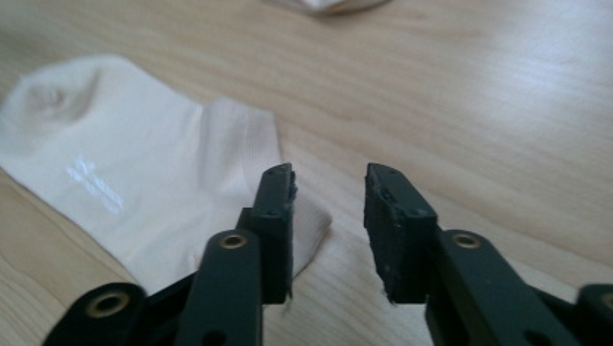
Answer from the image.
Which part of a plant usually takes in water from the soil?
The roots
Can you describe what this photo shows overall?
A black two-fingered gripper is open above a light surface with a wood grain. A pale sock with some small light lettering lies on the left, partly behind one of the fingers. Part of another pale item shows at the top edge.
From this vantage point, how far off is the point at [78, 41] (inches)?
8.2 inches
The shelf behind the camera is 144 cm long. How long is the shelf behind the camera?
The shelf is 144 cm long.
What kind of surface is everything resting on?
A light wood-grain surface
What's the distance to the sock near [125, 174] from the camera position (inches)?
6.0 inches
